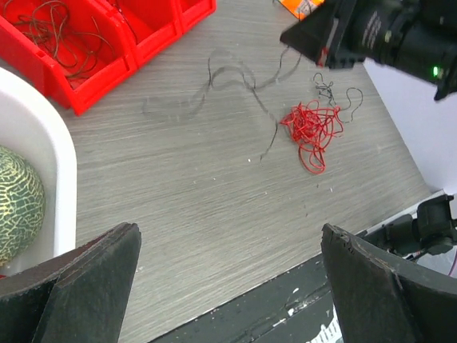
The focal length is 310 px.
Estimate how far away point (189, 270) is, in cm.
41.2
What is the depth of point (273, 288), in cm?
46.5
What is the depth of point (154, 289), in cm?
38.2
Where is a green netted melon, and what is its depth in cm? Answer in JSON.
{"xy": [11, 185], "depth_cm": 25.1}
